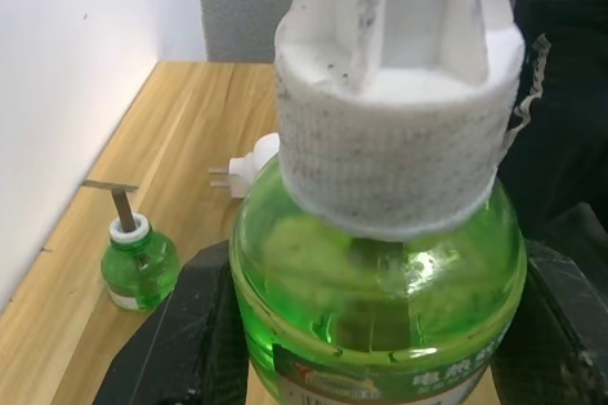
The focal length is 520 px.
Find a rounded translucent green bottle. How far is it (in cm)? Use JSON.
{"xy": [392, 360], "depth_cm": 6.2}
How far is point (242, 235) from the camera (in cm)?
7.2
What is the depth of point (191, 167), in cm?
41.0
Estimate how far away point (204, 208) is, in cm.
37.0
